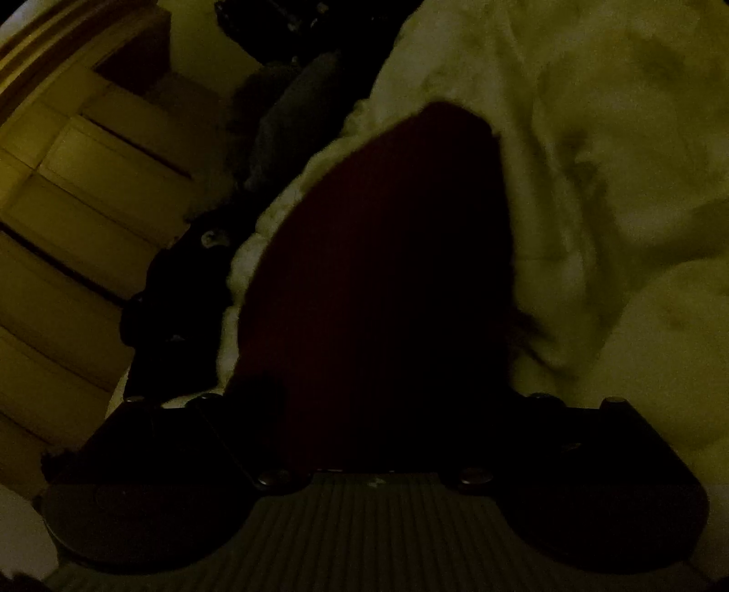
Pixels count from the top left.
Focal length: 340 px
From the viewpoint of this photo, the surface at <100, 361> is 1.107 m away.
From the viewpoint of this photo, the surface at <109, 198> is 1.218 m away.
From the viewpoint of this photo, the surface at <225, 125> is 0.554 m away.
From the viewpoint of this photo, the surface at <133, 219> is 1.294 m away.
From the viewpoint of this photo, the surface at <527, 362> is 0.151 m away.
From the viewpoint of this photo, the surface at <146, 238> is 1.327 m away.
